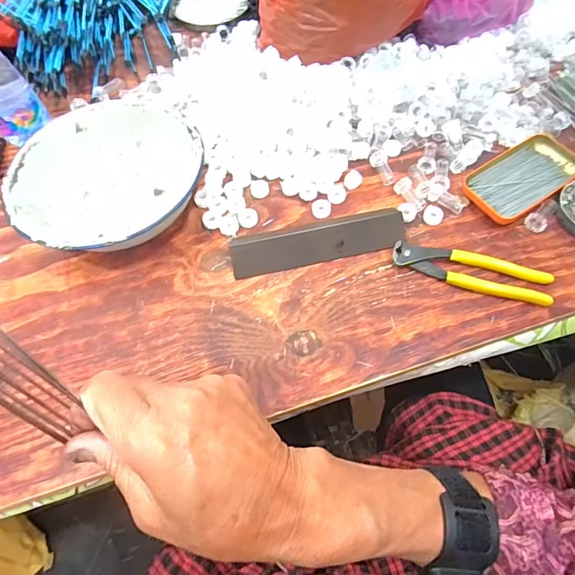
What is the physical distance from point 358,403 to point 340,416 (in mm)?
81

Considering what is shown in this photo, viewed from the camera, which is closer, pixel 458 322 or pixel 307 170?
pixel 458 322

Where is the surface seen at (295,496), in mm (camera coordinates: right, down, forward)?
(6, 108, 239)

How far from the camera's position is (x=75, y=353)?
46.3 cm

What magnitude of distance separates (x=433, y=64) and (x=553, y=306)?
35.4 centimetres

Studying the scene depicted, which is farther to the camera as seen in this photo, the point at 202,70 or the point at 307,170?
the point at 202,70

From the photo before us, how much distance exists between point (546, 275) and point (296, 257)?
26.5 centimetres

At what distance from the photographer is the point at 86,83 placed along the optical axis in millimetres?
663

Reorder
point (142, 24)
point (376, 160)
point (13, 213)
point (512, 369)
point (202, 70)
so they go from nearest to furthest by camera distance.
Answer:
1. point (13, 213)
2. point (376, 160)
3. point (202, 70)
4. point (142, 24)
5. point (512, 369)

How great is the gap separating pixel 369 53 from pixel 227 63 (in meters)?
0.204

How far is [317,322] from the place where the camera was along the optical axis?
0.454 m

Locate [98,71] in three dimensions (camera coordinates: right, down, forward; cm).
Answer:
(-27.7, -32.2, 64.7)

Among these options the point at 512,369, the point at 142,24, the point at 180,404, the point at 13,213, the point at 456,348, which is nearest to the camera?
the point at 180,404

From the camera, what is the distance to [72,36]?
623 mm

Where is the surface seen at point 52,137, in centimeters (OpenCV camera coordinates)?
(-28.1, -18.4, 53.9)

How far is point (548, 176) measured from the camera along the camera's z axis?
0.494m

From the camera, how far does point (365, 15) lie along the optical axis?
1.705 ft

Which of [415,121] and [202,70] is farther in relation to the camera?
[202,70]

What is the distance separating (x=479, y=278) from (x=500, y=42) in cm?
38.3

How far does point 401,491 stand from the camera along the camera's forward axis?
0.266m

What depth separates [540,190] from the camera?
0.485 m

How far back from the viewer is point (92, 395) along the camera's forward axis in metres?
0.236

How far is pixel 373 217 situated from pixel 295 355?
17.5 cm
